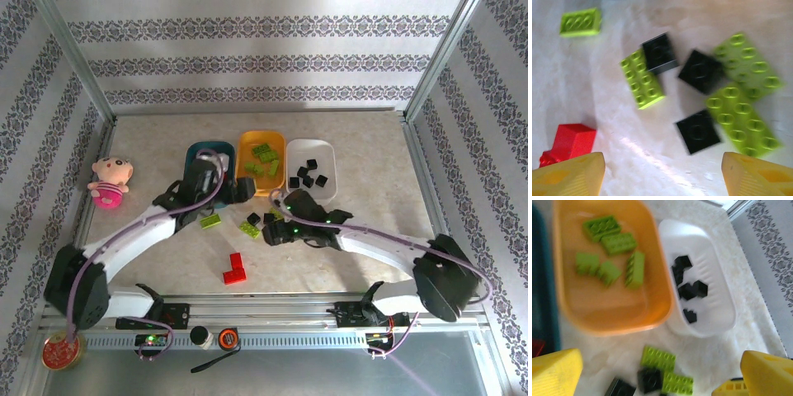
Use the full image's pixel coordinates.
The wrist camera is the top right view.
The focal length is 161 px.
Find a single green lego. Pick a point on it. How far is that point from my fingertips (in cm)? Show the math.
Where the fingertips would meet: pixel (663, 160), depth ≈ 9.3 cm
Single green lego: pixel (580, 22), depth ≈ 22.2 cm
Ahead = object depth - fingertip depth = 22.2 - 9.3 = 12.9 cm
Right of the fingertips ≈ -11.6 cm
Down from the fingertips ≈ -14.3 cm
Straight-line distance = √(ahead² + right² + down²) = √(12.9² + (-11.6)² + (-14.3)²) = 22.5 cm
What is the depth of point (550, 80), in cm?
24.6
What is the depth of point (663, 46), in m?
0.161
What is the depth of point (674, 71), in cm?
17.8
